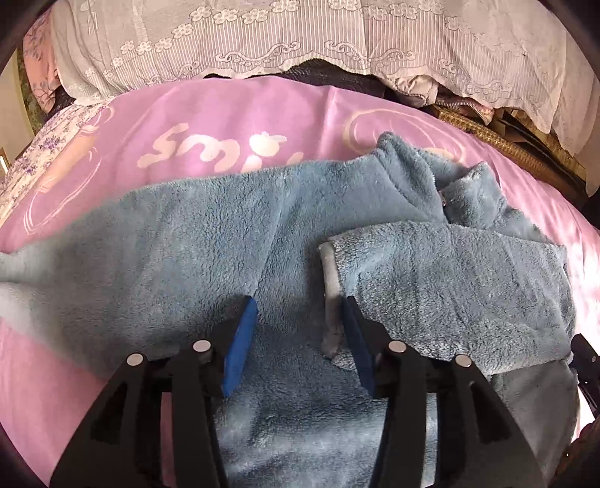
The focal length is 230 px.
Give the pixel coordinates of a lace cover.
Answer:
(300, 33)

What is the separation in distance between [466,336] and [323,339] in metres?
0.078

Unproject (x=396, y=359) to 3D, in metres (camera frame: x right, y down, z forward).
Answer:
(0.033, 0.038, 0.066)

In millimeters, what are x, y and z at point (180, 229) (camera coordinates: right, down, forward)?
(-68, -10, 121)

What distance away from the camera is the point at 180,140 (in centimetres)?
19.6

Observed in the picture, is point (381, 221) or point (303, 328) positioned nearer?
point (303, 328)

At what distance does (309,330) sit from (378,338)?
0.037 metres

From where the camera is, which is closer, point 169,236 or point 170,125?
point 169,236

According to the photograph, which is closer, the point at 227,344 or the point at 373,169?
the point at 227,344

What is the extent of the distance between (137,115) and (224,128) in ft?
0.623

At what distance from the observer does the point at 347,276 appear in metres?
0.112

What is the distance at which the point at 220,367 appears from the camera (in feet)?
0.218

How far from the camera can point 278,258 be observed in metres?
0.121

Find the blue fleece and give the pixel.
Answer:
[210,240]

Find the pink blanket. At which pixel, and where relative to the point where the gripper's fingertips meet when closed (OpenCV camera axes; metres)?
(233, 112), offset (-0.077, -0.194, 0.103)

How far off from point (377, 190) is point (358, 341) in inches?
4.57

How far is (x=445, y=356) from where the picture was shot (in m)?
0.087

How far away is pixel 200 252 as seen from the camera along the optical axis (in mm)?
115

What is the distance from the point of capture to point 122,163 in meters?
0.181

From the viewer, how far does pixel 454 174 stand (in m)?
0.187
